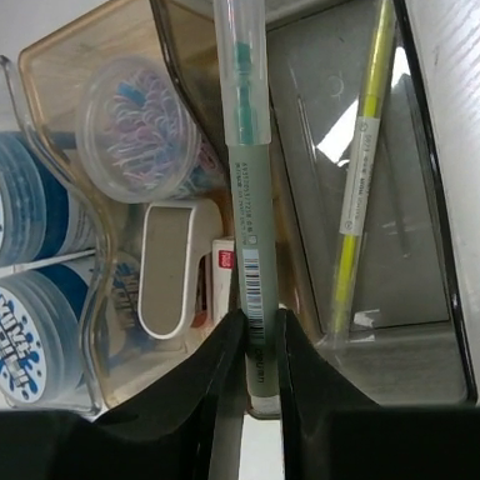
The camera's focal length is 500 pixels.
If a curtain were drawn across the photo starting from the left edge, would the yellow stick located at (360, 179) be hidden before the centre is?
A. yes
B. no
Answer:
B.
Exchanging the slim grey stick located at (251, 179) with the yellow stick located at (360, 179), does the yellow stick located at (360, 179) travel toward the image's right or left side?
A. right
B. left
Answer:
B.
